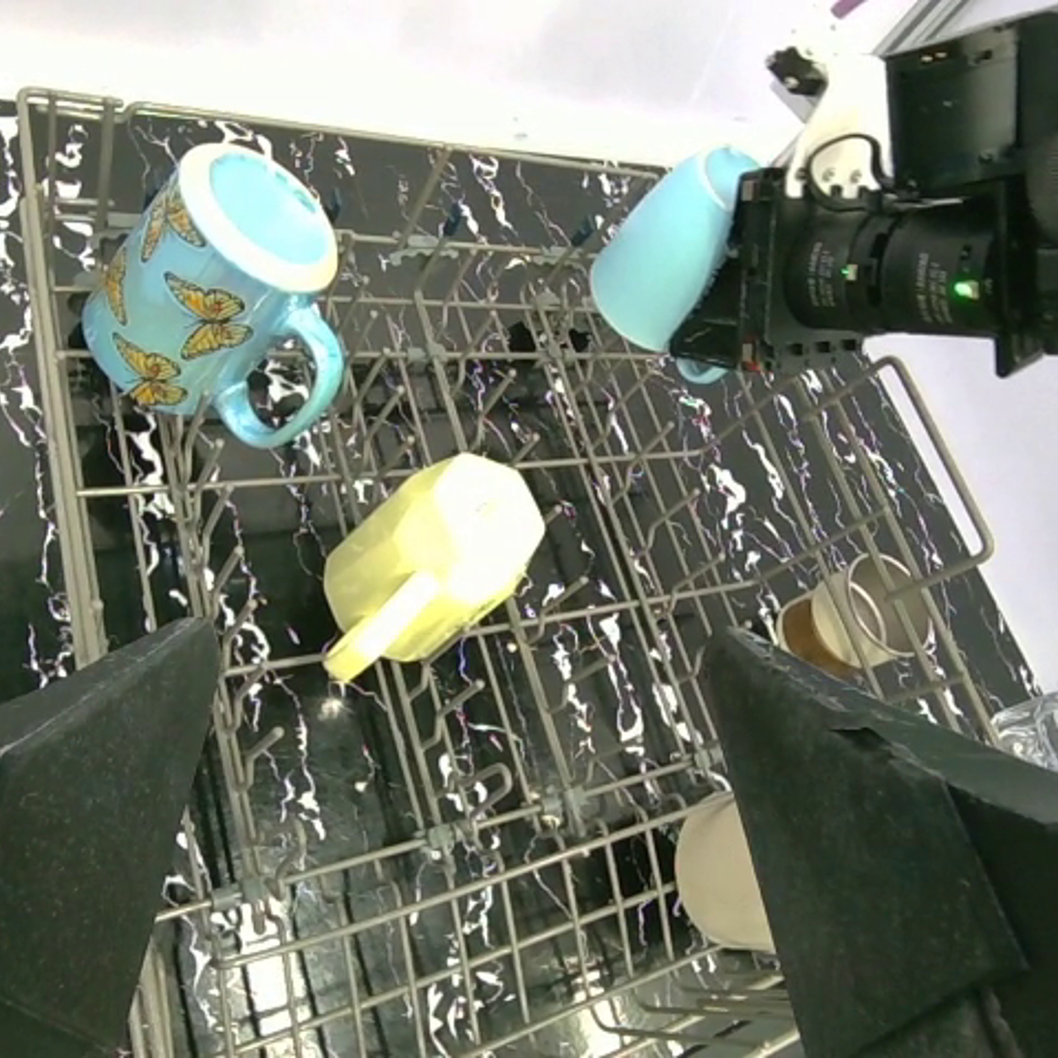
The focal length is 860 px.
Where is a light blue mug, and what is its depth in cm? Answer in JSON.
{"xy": [217, 276], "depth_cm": 38.0}
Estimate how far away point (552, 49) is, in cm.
73.1
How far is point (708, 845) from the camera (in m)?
0.471
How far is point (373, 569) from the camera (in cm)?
43.2
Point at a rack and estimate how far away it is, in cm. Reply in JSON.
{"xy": [422, 849], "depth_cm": 48.6}
